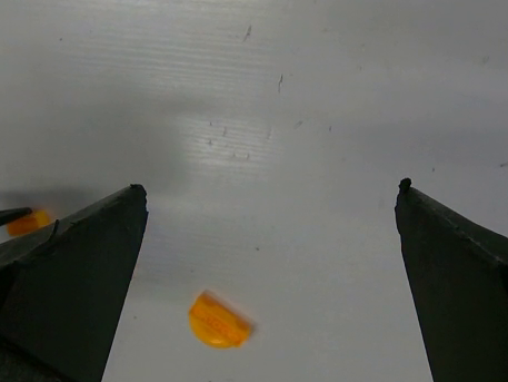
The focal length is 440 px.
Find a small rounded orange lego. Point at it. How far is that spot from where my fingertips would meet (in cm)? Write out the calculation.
Where the fingertips would meet: at (268, 196), depth: about 14.9 cm
Small rounded orange lego: at (217, 325), depth: about 33.4 cm
Forward = object depth - fingertip depth = 33.4 - 14.9 = 18.5 cm
Right of the fingertips: about -4.6 cm
Down from the fingertips: about 12.2 cm
Distance = sqrt(forward^2 + right^2 + down^2) = sqrt(18.5^2 + (-4.6)^2 + 12.2^2) = 22.6 cm
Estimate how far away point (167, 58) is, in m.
0.288
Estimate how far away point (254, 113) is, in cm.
28.7
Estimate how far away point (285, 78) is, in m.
0.276
